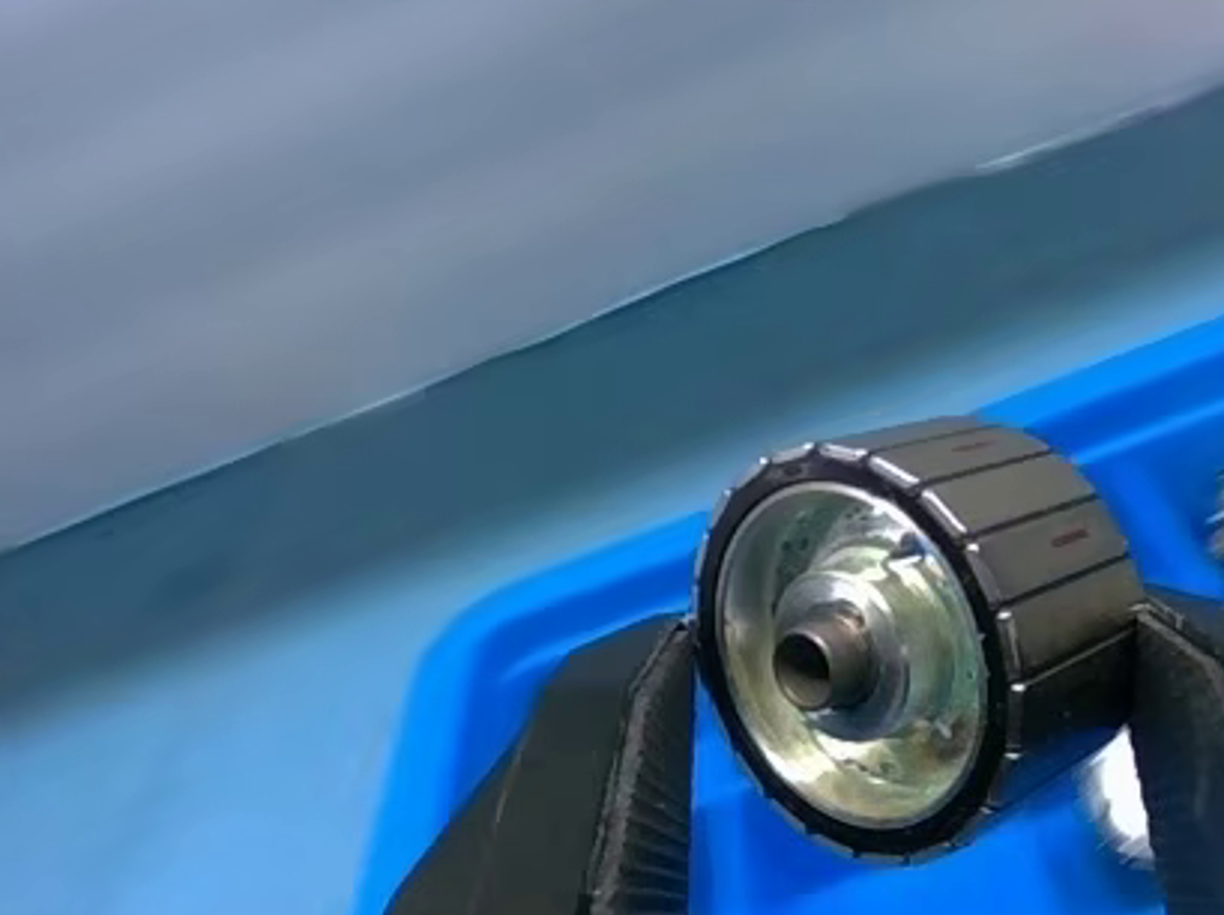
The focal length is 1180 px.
Would the ribbed metal roller make it through a 7 centimetres-wide passage? (yes/no) Yes.
Estimate the camera's range to the ribbed metal roller. [cm] Round it. 9 centimetres.
